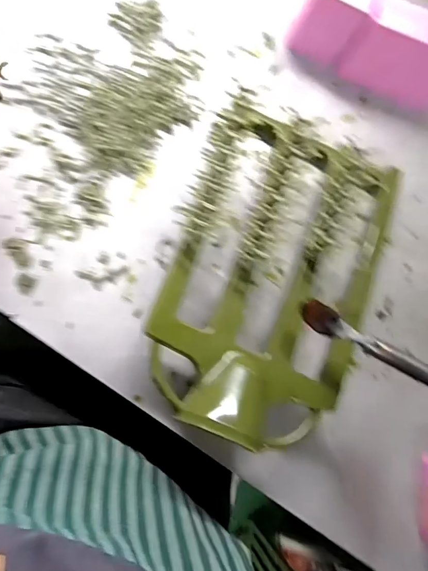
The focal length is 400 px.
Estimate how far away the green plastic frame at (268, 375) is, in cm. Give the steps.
Edge pixels: (342, 145), (225, 440)
Actual size: about 28.1 cm
Size in the image = sqrt((342 - 225)^2 + (440 - 145)^2) = 317 px
Distance = focal length * actual size / size in the image = 400 * 28.1 / 317 = 35.5 cm
